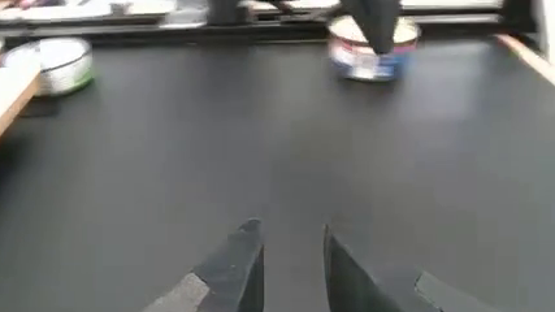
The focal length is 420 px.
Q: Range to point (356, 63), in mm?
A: 444
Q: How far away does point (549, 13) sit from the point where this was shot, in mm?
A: 491
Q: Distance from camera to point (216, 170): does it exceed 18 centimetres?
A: yes
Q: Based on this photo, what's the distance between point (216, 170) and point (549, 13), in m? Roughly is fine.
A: 0.42
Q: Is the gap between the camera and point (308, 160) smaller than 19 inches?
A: yes
